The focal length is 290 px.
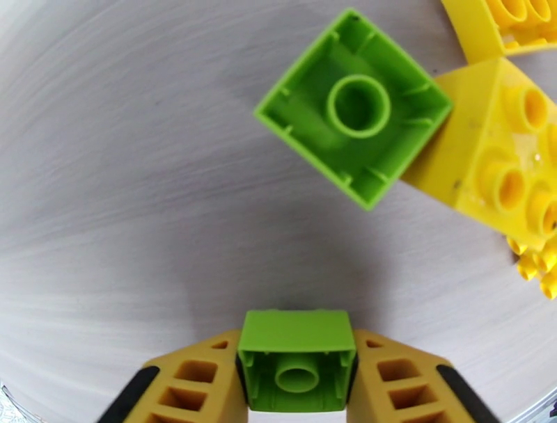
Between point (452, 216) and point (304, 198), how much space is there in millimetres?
48

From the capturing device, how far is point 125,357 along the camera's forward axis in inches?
3.90

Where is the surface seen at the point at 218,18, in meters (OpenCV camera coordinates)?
(-0.020, -0.056, 0.070)

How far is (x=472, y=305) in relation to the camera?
0.296ft

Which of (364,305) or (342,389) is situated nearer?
(342,389)

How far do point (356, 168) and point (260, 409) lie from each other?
75 millimetres

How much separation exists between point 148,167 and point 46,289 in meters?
0.085

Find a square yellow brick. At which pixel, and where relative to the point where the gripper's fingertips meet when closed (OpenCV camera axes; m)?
(498, 149), offset (0.034, -0.059, -0.051)

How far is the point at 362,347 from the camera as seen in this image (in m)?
0.075

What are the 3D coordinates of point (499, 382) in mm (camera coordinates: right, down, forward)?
(120, 97, 103)

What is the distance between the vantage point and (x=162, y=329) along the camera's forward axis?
0.094m

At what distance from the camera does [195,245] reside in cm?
8.6

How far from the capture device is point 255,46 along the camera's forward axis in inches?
2.86

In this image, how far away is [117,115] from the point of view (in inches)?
3.04

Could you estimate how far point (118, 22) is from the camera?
7.0cm

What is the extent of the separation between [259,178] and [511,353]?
0.150m
